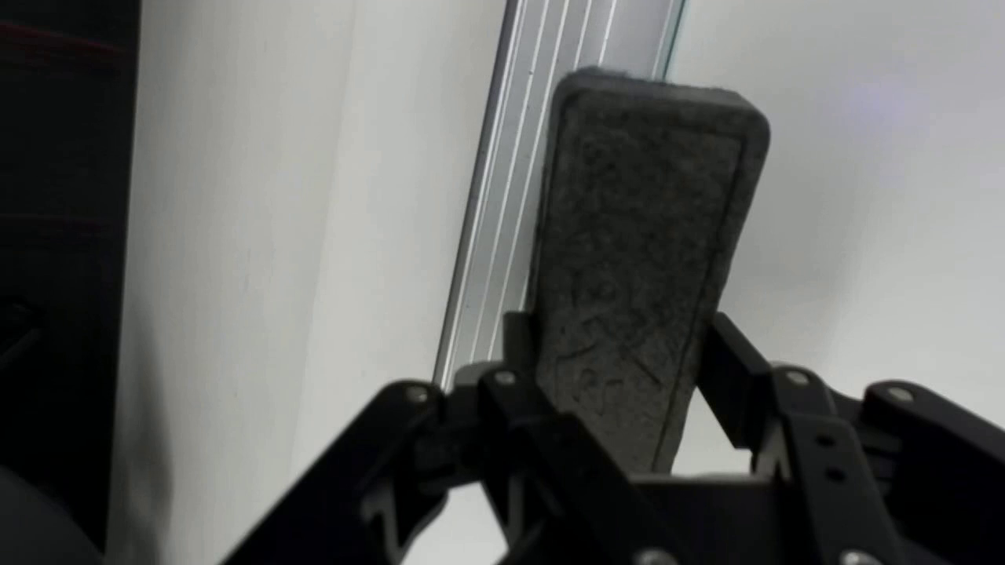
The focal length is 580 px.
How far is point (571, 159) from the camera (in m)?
0.15
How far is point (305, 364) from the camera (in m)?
0.51
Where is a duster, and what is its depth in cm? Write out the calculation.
Location: (636, 212)
Edge pixels: (533, 260), (722, 288)
Size in the image = √((722 − 533)² + (288 − 260)²) = 191 px
Actual size ≈ 5.2 cm
Depth = focal length × actual size ÷ size in the image = 580 × 5.2 ÷ 191 = 15.8 cm
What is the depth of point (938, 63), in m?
0.21
